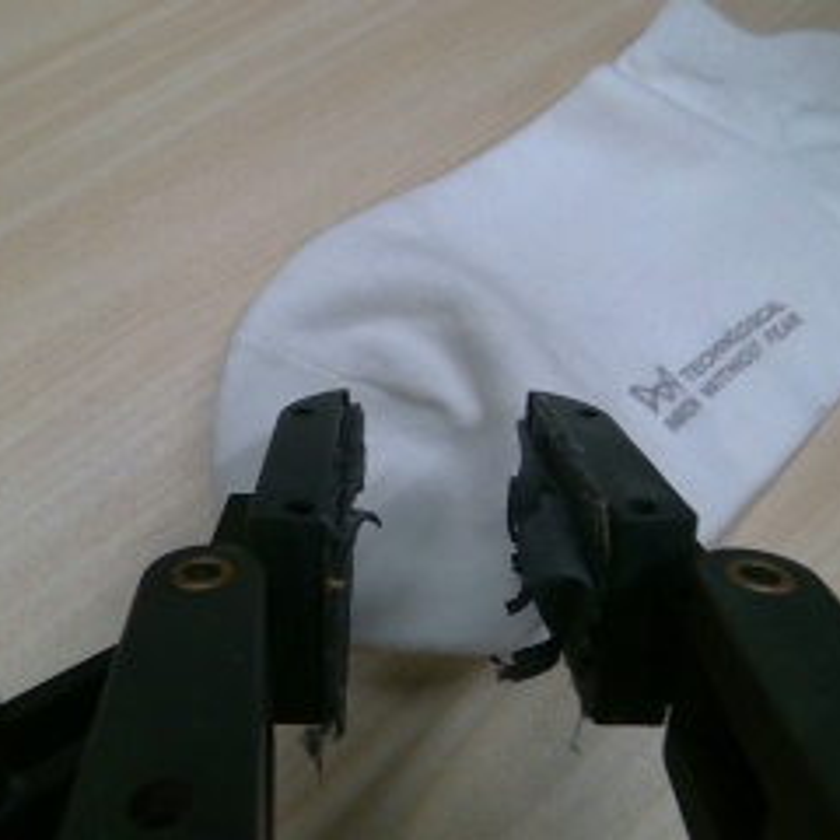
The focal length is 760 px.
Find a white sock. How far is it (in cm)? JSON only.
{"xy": [670, 264], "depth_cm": 15.1}
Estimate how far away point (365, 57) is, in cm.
17.0
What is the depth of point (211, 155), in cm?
15.1
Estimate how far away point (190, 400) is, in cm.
12.5
